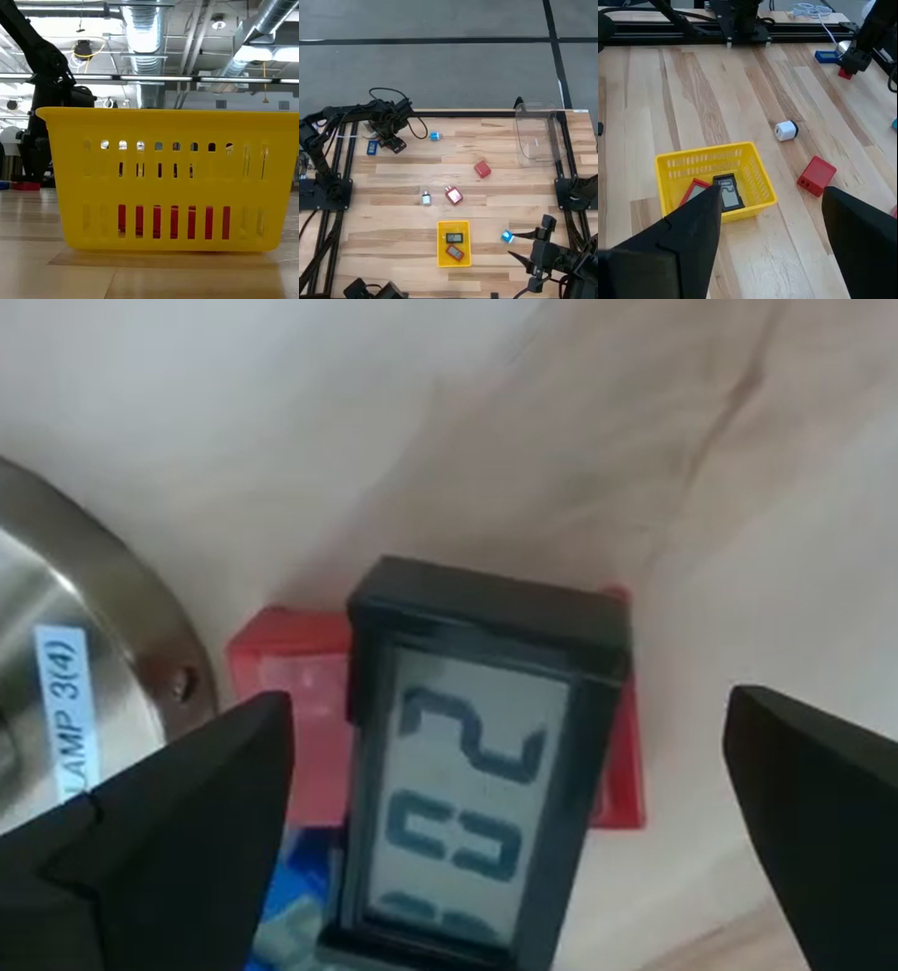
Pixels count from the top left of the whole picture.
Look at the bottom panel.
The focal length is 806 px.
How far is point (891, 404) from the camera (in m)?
0.111
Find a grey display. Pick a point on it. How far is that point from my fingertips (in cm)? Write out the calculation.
Where the fingertips would meet: at (521, 726), depth: about 11.0 cm
Grey display: at (462, 781), depth: about 10.6 cm
Ahead = object depth - fingertip depth = 10.6 - 11.0 = -0.4 cm
Right of the fingertips: about -0.8 cm
Down from the fingertips: about 0.7 cm
Distance = sqrt(ahead^2 + right^2 + down^2) = sqrt((-0.4)^2 + (-0.8)^2 + 0.7^2) = 1.1 cm
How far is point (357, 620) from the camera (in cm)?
10.1
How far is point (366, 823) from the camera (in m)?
0.113
